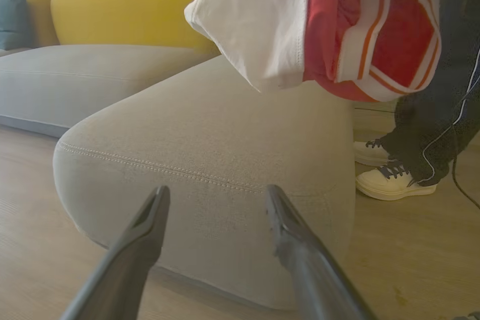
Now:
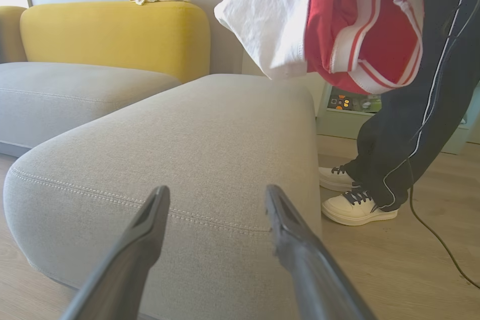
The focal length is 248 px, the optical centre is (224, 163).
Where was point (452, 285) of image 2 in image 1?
out of view
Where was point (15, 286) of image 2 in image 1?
[65, 251]
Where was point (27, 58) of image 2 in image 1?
[59, 41]
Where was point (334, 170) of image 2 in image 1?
[369, 144]
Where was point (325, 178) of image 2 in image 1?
[359, 153]
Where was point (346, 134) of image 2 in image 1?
[384, 107]
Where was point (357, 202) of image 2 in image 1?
[393, 176]
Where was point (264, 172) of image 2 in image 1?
[298, 140]
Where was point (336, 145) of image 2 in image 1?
[371, 118]
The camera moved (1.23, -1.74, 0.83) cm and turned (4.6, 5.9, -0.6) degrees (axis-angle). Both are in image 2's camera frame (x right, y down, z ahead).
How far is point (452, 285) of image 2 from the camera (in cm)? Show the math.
Match in image 1: out of view, so can't triangulate
Depth ≈ 64.3 cm
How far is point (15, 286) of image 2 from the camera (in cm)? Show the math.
Match in image 1: (65, 251)
Lens distortion: too large to triangulate
Depth ≈ 57.8 cm
